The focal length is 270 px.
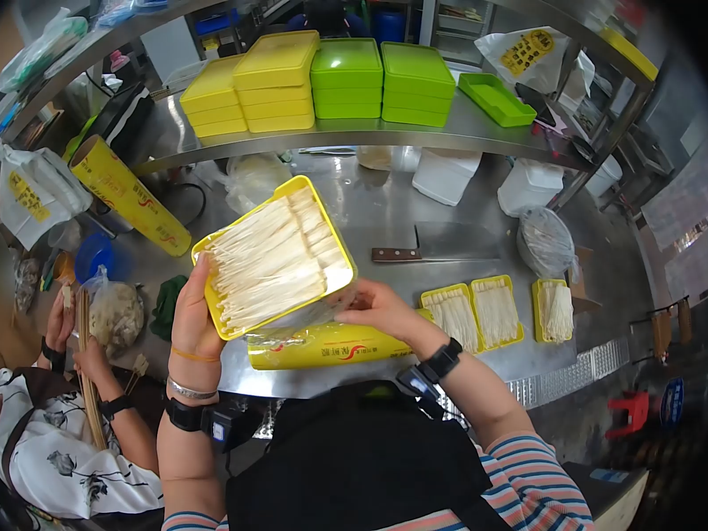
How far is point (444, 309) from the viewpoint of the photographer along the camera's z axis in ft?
1.87

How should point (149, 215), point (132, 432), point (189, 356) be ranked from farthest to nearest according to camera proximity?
1. point (149, 215)
2. point (132, 432)
3. point (189, 356)

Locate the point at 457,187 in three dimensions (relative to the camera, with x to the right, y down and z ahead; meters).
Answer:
(0.262, -0.193, 0.628)

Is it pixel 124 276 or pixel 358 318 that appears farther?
pixel 124 276

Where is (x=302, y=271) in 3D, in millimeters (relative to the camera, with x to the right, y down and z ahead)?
(-48, 6, 252)

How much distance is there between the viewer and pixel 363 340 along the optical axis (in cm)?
49.0

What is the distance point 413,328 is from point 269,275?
0.21m

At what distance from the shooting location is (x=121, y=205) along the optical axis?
1.309ft

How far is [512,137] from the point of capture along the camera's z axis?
46.8 cm

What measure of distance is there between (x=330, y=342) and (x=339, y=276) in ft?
0.87

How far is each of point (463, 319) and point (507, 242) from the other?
28.7 cm

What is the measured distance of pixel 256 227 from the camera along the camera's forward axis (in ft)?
0.88

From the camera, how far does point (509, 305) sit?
577mm

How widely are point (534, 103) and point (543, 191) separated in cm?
26.1

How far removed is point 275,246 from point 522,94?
79.0 centimetres

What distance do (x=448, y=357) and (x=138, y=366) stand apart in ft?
2.19

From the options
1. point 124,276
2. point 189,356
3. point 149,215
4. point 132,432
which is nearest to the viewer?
point 189,356

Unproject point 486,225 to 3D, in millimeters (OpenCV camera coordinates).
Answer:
(375, -110, 697)

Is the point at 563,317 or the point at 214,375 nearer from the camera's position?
the point at 214,375

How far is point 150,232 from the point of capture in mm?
512

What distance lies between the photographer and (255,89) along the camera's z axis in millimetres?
336

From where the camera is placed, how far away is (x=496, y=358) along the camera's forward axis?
56.7 cm

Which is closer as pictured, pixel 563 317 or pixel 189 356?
pixel 189 356
